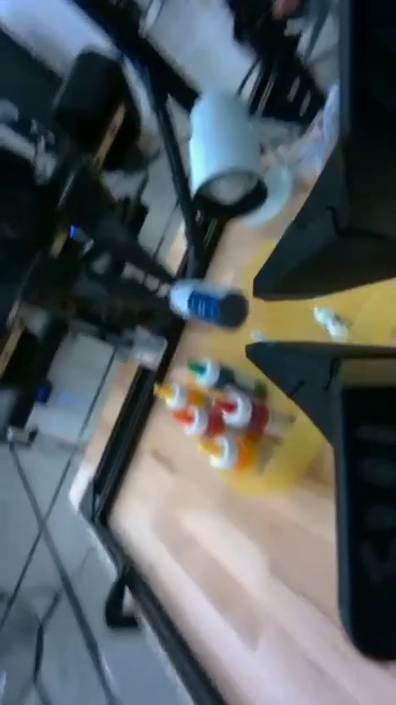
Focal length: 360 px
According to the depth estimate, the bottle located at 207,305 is 157 mm from the camera.
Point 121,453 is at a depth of 631 mm.
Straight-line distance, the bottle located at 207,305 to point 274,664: 359 mm.
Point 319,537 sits 337 mm from the camera.
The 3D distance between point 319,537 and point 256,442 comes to 104 mm.
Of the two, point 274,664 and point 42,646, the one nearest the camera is point 274,664.
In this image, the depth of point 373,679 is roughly 270 mm.
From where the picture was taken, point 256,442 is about 362 mm away.
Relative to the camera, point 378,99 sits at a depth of 37 mm.
